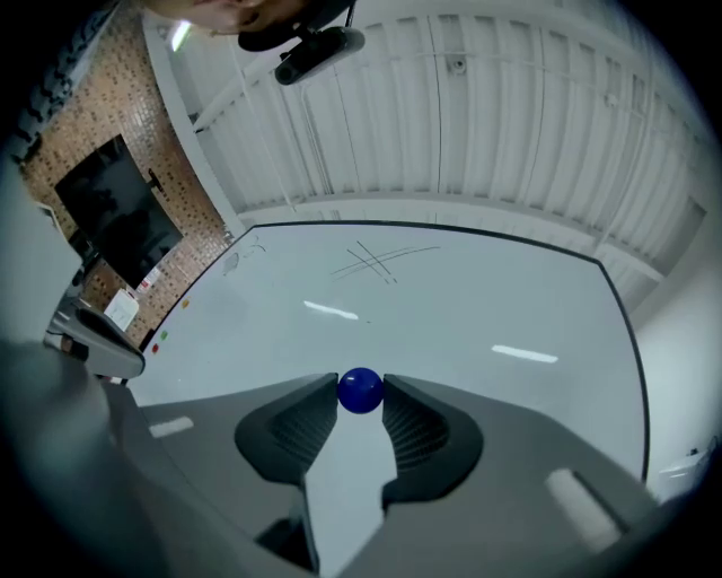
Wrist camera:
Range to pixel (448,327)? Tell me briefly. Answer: 221 mm, roughly.
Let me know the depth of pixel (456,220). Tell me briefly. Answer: Close to 1501 mm.
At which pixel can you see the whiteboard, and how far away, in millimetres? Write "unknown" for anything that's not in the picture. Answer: (451,316), 232 mm
